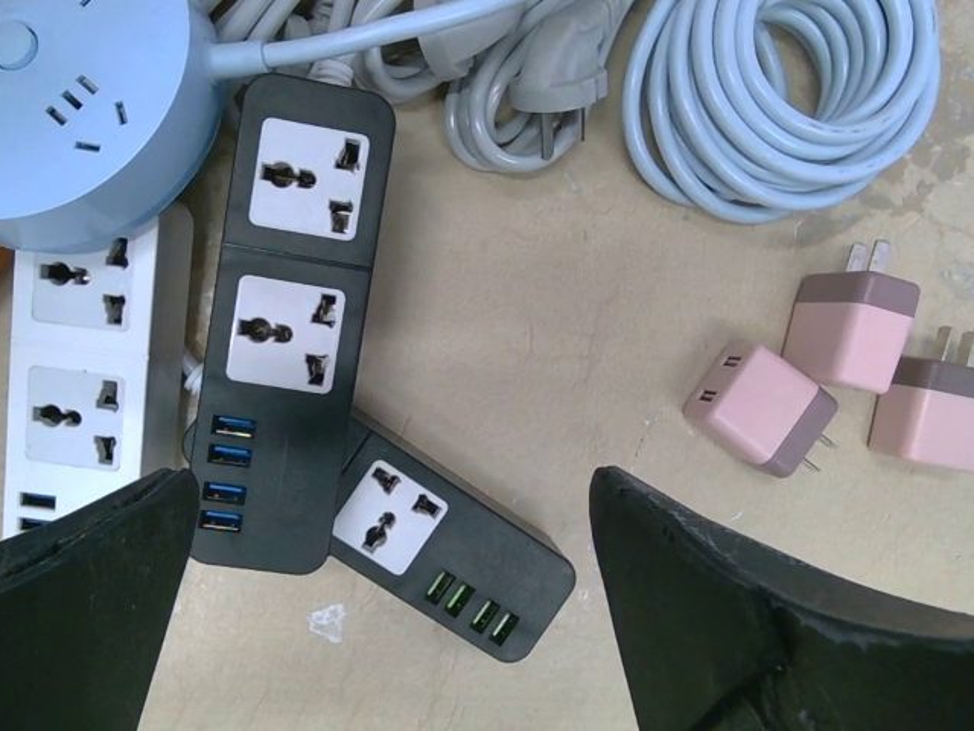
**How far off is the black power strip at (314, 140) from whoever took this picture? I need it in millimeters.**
206 millimeters

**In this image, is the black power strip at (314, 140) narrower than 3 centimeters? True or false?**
false

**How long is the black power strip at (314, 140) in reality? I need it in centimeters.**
15.6 centimeters

